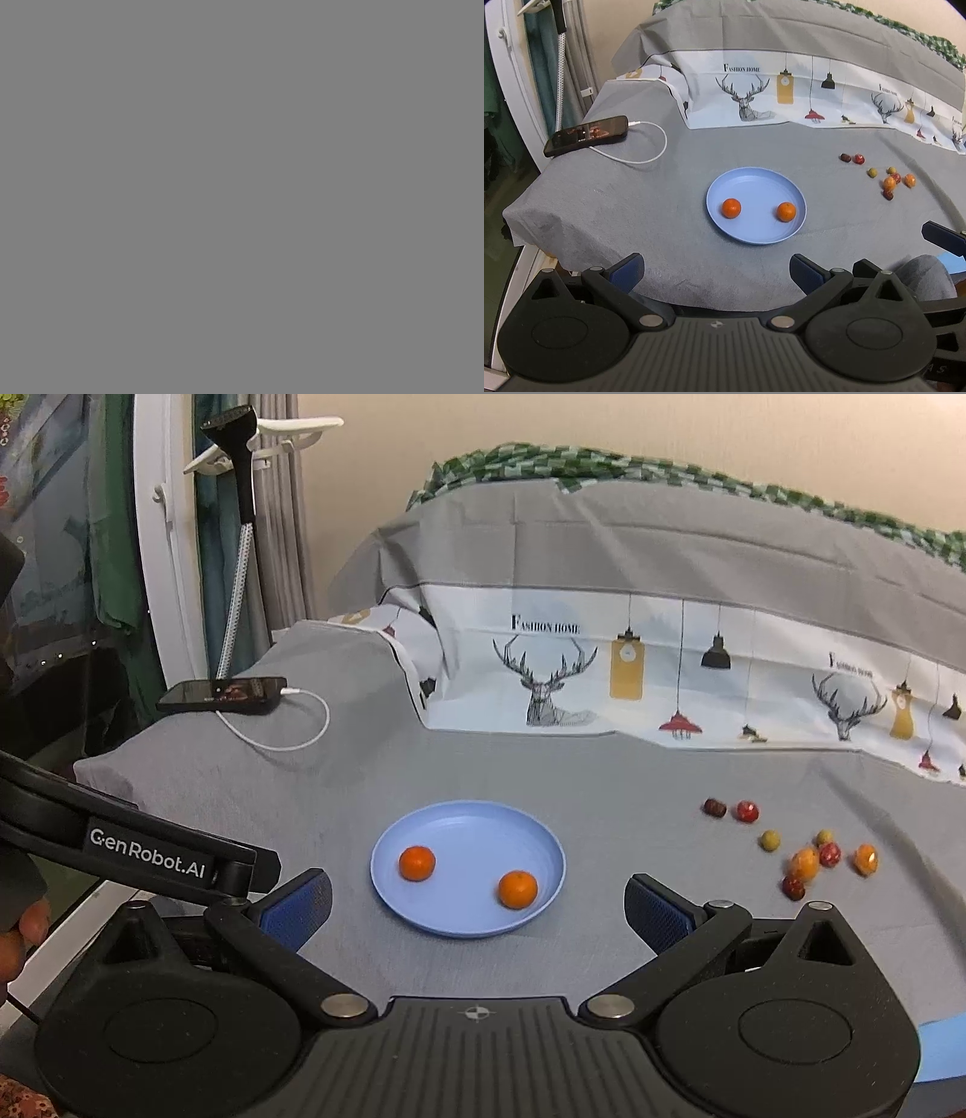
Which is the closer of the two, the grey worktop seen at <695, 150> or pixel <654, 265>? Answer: pixel <654, 265>
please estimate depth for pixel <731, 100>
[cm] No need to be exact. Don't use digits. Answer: seventy-one centimetres
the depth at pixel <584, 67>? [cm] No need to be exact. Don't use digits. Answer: seventy-three centimetres
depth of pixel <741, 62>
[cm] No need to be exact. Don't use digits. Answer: sixty-five centimetres
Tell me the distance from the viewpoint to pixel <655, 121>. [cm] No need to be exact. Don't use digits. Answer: forty-four centimetres
